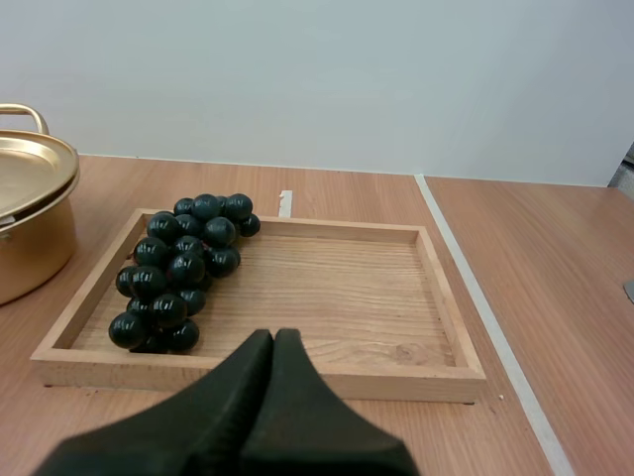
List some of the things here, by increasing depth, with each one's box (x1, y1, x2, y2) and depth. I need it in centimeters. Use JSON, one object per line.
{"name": "dark grape bunch", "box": [109, 193, 261, 353], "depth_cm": 24.5}
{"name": "wooden tray", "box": [32, 209, 485, 403], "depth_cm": 28.4}
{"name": "gold metal pot", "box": [0, 104, 79, 304], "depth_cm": 28.7}

